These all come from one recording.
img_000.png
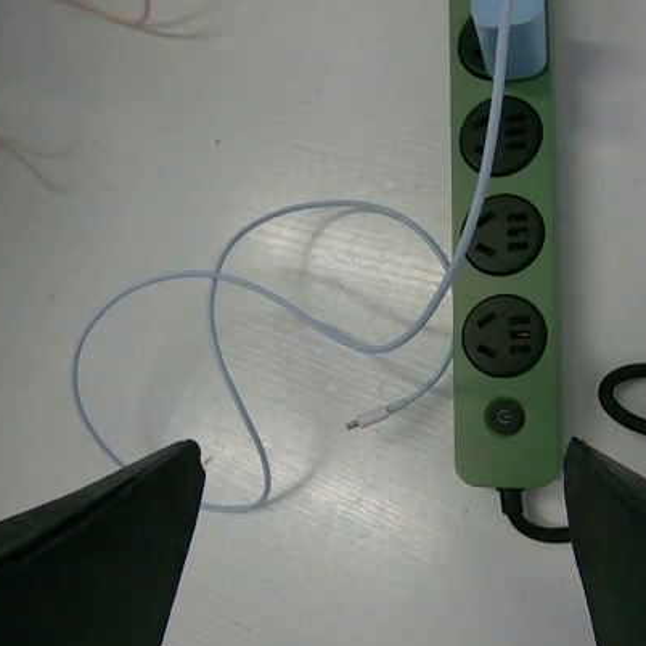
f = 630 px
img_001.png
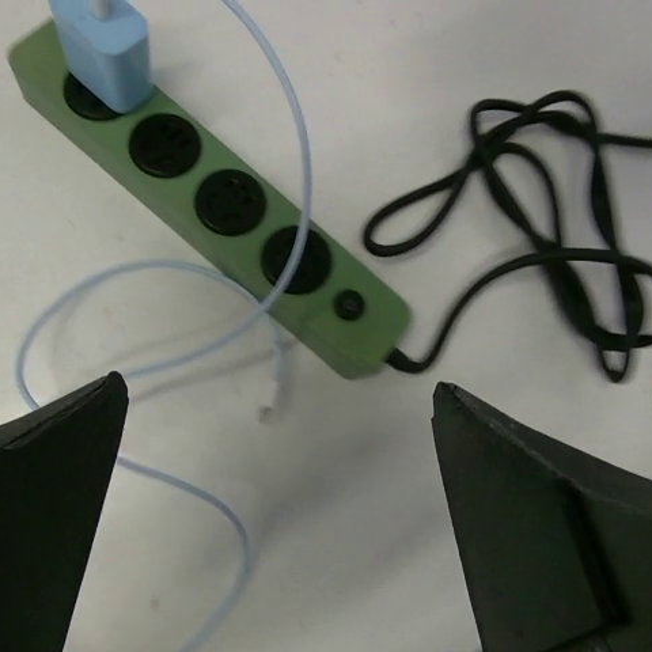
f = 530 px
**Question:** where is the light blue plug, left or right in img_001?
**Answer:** left

